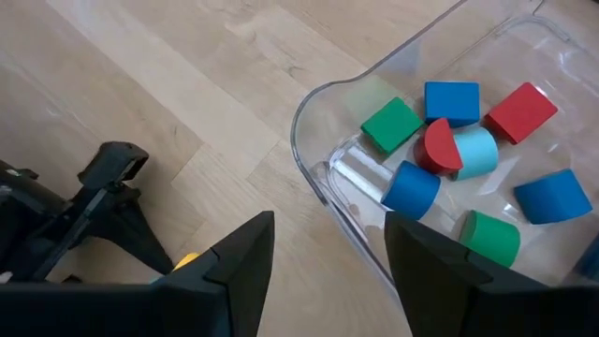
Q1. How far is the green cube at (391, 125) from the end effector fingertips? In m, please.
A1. 0.140 m

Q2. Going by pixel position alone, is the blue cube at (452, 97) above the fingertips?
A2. yes

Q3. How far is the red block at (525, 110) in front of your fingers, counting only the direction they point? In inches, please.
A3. 4.9 in

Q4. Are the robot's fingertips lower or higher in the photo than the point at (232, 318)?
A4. higher

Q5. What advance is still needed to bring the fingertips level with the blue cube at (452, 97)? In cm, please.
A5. 13.4 cm

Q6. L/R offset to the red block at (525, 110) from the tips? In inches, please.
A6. 5.9 in right

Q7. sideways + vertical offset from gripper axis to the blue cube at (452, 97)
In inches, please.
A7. 4.0 in right; 1.1 in up

